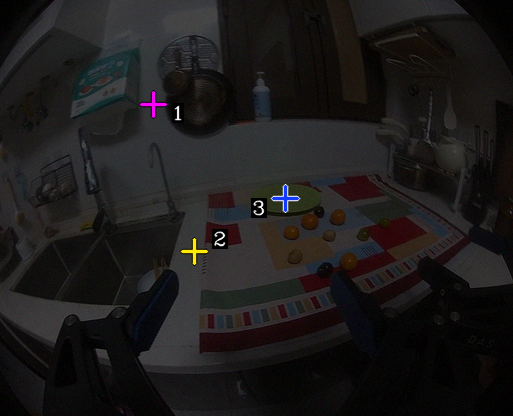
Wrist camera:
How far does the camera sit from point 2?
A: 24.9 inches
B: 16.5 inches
B: 16.5 inches

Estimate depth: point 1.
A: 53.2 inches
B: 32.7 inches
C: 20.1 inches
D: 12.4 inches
C: 20.1 inches

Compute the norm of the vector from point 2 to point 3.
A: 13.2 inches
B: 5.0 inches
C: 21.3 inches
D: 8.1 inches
A: 13.2 inches

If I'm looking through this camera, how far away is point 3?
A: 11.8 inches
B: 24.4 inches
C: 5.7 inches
B: 24.4 inches

